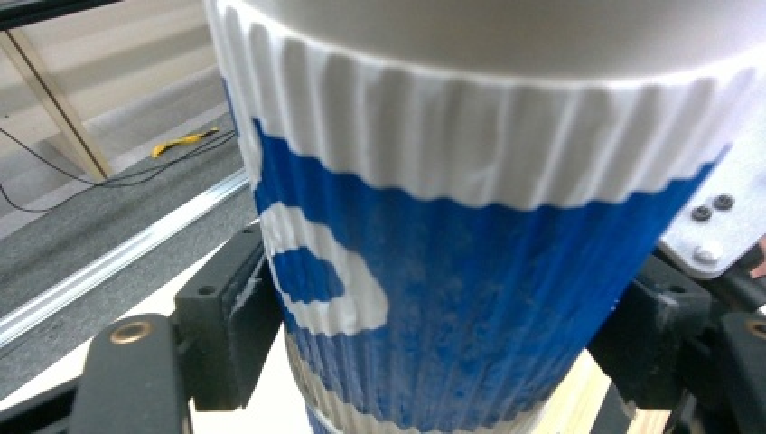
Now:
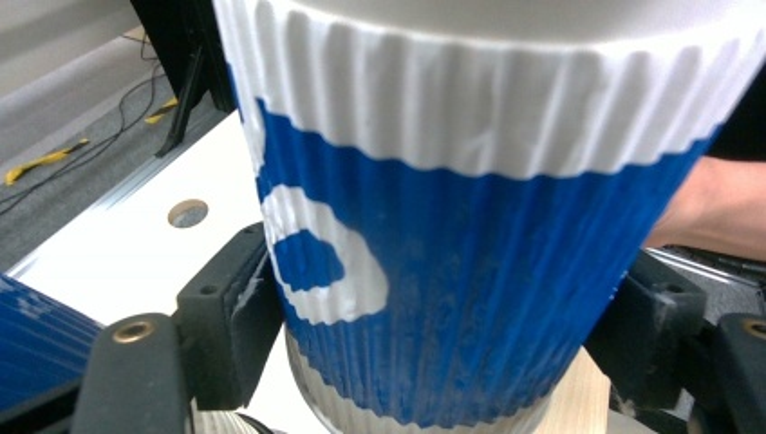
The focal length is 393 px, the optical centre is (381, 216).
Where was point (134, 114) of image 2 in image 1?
hidden
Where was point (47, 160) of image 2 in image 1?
[185, 141]
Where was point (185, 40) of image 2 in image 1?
hidden
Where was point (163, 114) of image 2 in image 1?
hidden
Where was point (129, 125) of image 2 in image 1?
hidden
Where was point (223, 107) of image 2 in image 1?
hidden
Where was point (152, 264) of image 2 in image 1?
hidden
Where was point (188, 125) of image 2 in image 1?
hidden
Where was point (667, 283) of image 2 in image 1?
on the gripper
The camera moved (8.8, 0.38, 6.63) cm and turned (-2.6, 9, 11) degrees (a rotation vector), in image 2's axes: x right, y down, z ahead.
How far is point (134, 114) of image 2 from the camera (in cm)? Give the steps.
Match in image 1: hidden, so can't triangulate
Depth ≈ 161.9 cm
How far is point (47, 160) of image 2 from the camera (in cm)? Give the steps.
Match in image 1: (185, 141)
Lens distortion: small
With the camera's turn undone = (185, 141) rotated by (2.6, -9, -11) degrees = (85, 163)
Parallax in x = 85 - 47 = 38 px
Pixels from centre = 85 - 381 = -296 px
Depth = (focal length · move right - pixels from centre · move ahead) / parallax = (393 · 8.8 - (-296) · 6.63) / 38 = (3458.4 - (-1962.48)) / 38 = 5420.88 / 38 = 142.7 cm
